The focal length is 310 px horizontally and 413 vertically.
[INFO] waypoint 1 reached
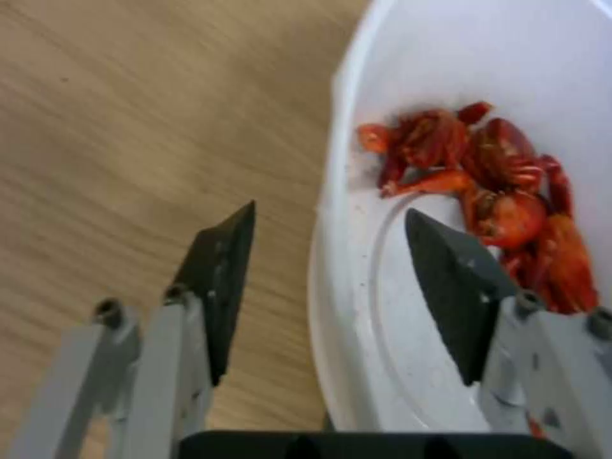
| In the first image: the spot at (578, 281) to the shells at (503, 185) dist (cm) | 6.3 |
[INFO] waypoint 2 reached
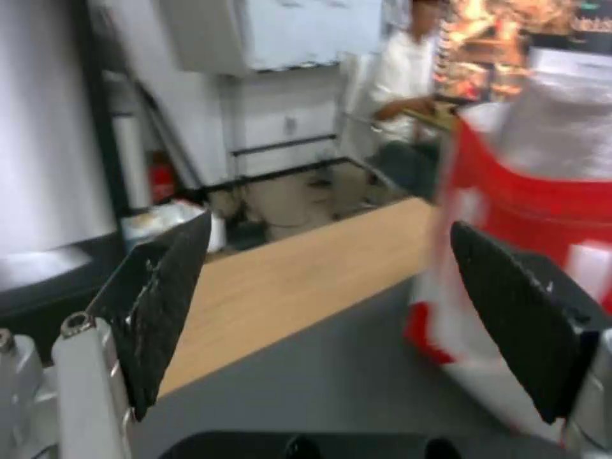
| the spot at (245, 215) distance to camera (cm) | 251.3 |
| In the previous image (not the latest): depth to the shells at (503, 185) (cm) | 19.4 |
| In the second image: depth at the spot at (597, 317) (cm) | 7.3 |
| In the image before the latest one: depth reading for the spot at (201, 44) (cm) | 19.7 |
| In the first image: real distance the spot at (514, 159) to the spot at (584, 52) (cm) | 5.1 |
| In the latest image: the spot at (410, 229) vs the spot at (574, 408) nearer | spot at (574, 408) |
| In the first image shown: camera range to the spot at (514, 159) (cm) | 19.1 |
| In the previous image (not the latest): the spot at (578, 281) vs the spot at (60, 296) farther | spot at (578, 281) |
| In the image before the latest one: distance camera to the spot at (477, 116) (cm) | 19.7 |
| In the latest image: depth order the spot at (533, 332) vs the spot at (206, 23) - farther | spot at (206, 23) |
